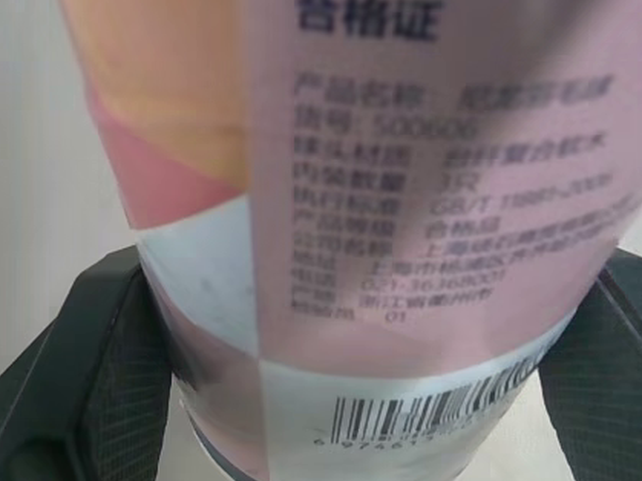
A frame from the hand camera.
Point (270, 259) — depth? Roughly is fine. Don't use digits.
Five centimetres
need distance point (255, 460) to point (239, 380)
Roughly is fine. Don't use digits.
Two centimetres
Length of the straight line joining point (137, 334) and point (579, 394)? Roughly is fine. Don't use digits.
Five centimetres
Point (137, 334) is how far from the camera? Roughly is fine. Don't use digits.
Seven centimetres
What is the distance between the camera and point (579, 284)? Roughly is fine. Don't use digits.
Six centimetres
